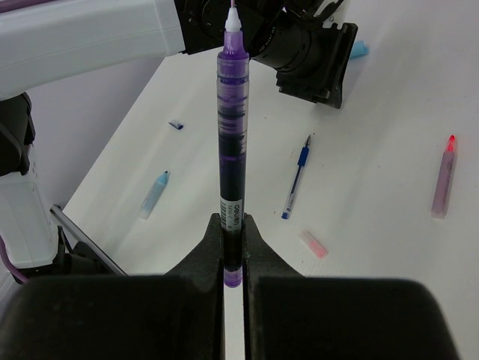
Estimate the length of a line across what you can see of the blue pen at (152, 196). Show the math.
True span ≈ 10.2 cm
Edges: (140, 217), (167, 171)
Apparent span = √((167 - 140)² + (217 - 171)²) = 53 px
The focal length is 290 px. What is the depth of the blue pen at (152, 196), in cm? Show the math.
Depth = focal length × true span / apparent span = 290 × 10.2 / 53 = 55.8 cm
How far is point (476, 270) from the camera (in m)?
0.284
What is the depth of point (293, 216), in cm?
40.8
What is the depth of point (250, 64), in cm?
60.6
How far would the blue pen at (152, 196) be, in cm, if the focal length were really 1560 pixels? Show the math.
Depth = focal length × true span / apparent span = 1560 × 10.2 / 53 = 300.2 cm
